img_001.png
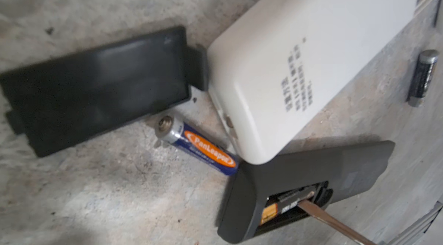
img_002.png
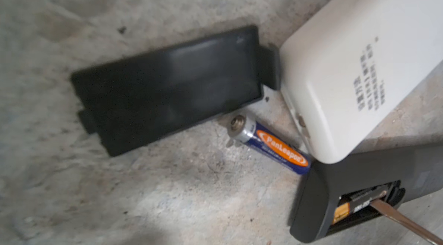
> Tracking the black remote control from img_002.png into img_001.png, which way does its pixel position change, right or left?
left
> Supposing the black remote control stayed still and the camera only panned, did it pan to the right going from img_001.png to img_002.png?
no
